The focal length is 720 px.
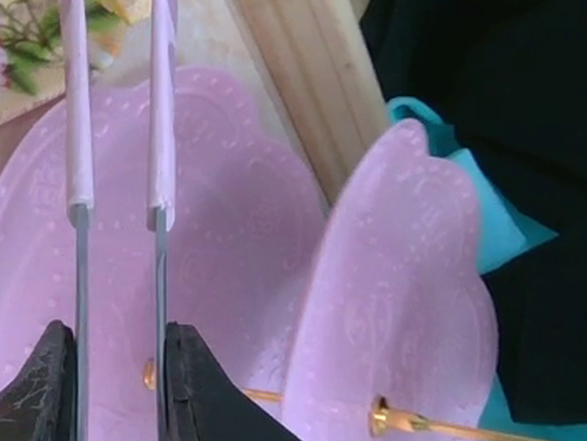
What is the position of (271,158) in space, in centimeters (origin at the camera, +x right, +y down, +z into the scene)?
(-1.2, -3.0, 36.1)

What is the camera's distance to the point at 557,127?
410 millimetres

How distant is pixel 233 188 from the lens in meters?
0.348

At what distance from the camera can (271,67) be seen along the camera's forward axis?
37.3 cm

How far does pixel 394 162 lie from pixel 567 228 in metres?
0.177

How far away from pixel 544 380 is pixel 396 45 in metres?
0.226

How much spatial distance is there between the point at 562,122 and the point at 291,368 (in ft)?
0.926

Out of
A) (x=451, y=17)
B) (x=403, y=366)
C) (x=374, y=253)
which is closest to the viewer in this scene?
(x=374, y=253)

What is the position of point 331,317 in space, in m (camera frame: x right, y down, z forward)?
(0.010, 0.028, 0.215)

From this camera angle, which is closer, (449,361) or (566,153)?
(449,361)

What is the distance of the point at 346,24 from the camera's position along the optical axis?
13.53 inches

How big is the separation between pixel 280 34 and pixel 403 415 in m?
0.190

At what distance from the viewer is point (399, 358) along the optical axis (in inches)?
11.11

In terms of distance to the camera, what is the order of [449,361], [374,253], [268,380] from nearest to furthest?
[374,253] → [449,361] → [268,380]

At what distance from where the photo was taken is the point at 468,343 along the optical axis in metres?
0.330

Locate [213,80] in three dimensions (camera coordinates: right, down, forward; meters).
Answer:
(-0.035, -0.059, 0.305)

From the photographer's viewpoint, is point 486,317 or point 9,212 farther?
point 486,317

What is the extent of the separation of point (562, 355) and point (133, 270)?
197 millimetres

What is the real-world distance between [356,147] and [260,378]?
5.24 inches

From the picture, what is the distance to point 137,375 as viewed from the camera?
30.1cm

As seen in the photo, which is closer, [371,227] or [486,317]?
[371,227]

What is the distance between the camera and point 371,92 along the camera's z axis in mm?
373

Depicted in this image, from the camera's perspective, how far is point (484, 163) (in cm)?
43.4
